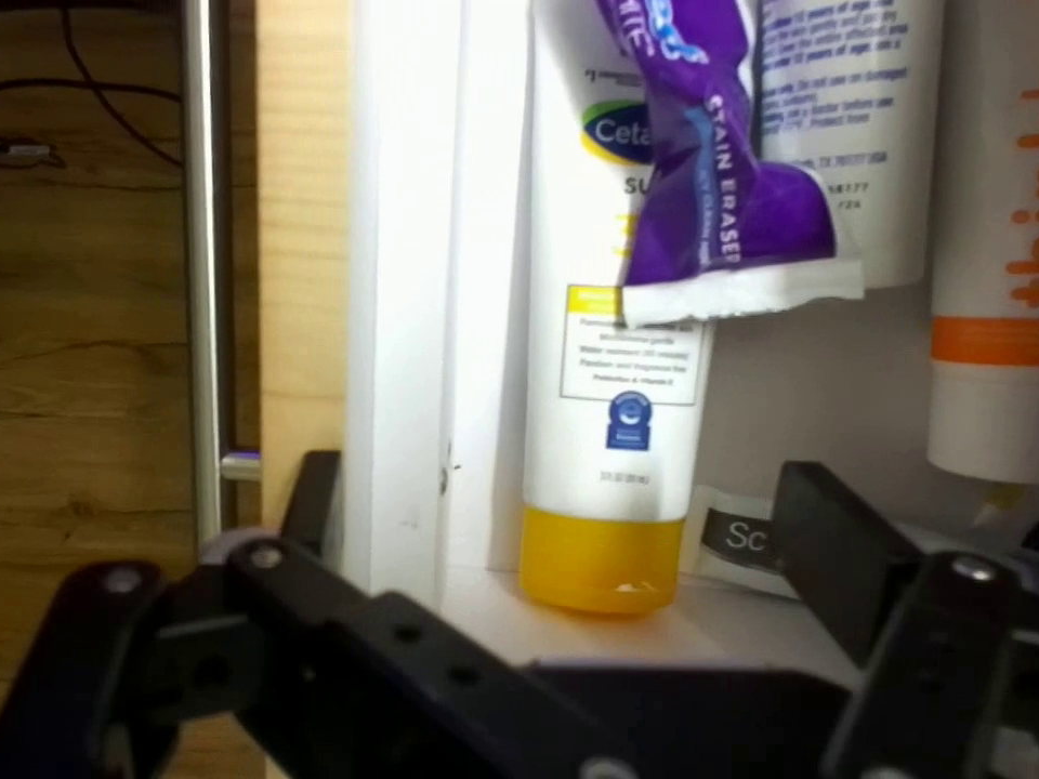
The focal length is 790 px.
Q1. For this image, determine the depth of the purple packet at (708, 207). Answer in mm.
A1. approximately 173 millimetres

Q2. gripper aperture needed for the yellow cap at (600, 562) in mm?
A2. approximately 26 millimetres

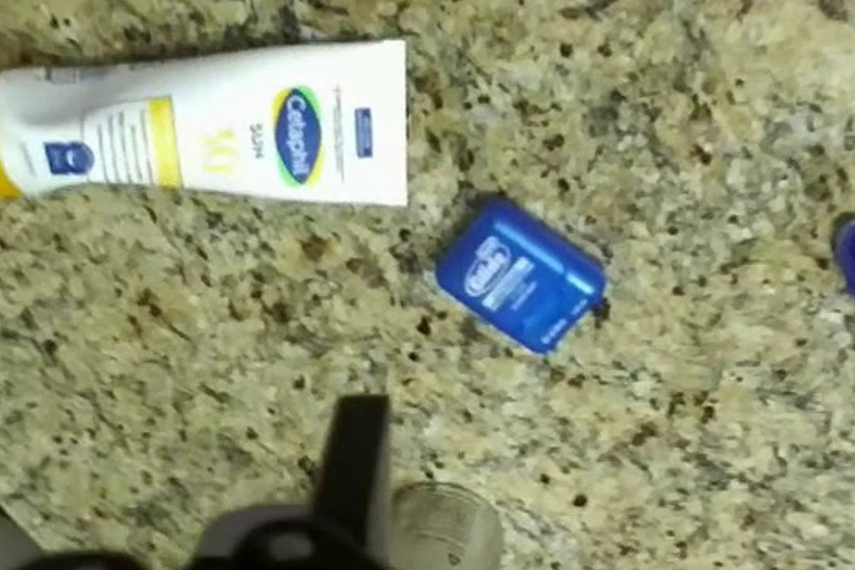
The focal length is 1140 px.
Q3. For this image, determine the depth of the floss at (519, 278). Answer in mm.
A3. approximately 398 millimetres

Q4. gripper aperture needed for the floss at (519, 278) in mm?
A4. approximately 52 millimetres

